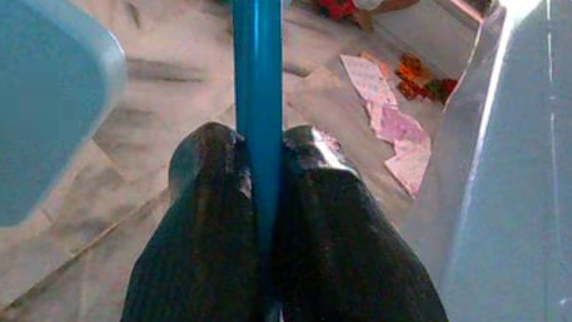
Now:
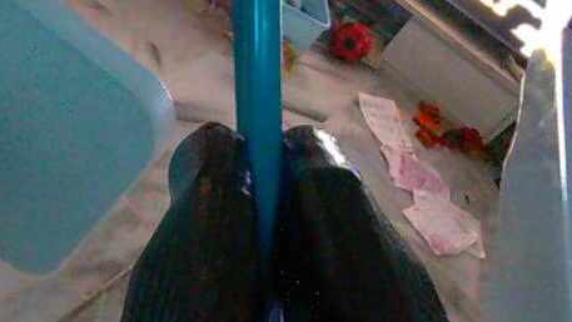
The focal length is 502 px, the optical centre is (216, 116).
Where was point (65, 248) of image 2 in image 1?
[30, 201]
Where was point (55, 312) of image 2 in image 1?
[42, 270]
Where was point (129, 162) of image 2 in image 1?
[83, 113]
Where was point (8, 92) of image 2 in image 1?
out of view
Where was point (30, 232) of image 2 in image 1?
out of view
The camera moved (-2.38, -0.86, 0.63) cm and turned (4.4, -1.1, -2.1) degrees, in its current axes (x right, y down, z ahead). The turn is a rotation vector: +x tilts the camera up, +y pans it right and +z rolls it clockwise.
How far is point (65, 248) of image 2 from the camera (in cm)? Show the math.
Same point in image 1: (30, 201)
Lens distortion: small
Without the rotation = (30, 201) rotated by (-4.4, 1.1, 2.1) degrees = (34, 234)
Parallax in x = 34 - 65 = -31 px
Pixels from centre = 34 - 216 = -182 px
Depth = (focal length * move right - pixels from centre * move ahead) / parallax = (502 * (-2.38) - (-182) * 0.63) / (-31) = (-1194.76 - (-114.66)) / (-31) = -1080.1 / (-31) = 34.8 cm
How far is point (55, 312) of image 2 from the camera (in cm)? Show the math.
Same point in image 1: (42, 270)
Lens distortion: small
Without the rotation = (42, 270) rotated by (-4.4, 1.1, 2.1) degrees = (42, 306)
Parallax in x = 42 - 55 = -13 px
Pixels from centre = 42 - 216 = -174 px
Depth = (focal length * move right - pixels from centre * move ahead) / parallax = (502 * (-2.38) - (-174) * 0.63) / (-13) = (-1194.76 - (-109.62)) / (-13) = -1085.14 / (-13) = 83.5 cm
